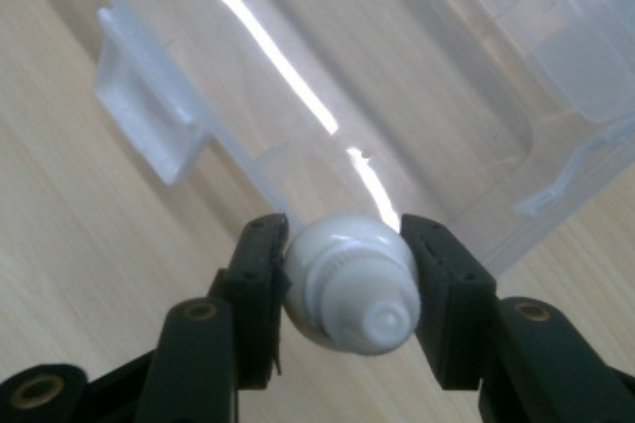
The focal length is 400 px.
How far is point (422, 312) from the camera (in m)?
0.087
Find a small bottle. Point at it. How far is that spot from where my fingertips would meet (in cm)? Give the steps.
Where the fingertips would meet: at (335, 241), depth ≈ 11.2 cm
Small bottle: at (349, 265), depth ≈ 7.7 cm
Ahead = object depth - fingertip depth = 7.7 - 11.2 = -3.5 cm
Right of the fingertips ≈ 0.0 cm
Down from the fingertips ≈ 0.3 cm
Total distance = √(ahead² + right² + down²) = √((-3.5)² + 0.0² + 0.3²) = 3.5 cm
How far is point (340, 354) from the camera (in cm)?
25.9
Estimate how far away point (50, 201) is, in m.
0.255
